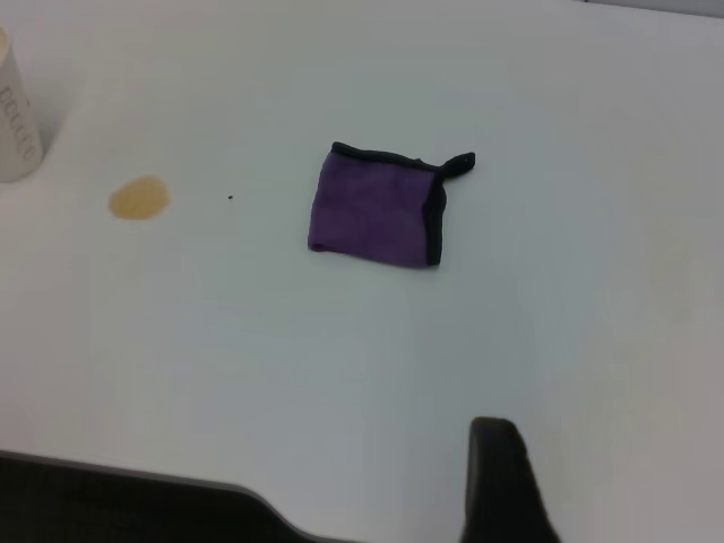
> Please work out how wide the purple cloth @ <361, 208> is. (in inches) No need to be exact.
The width across the purple cloth @ <361, 208> works out to 4 inches.
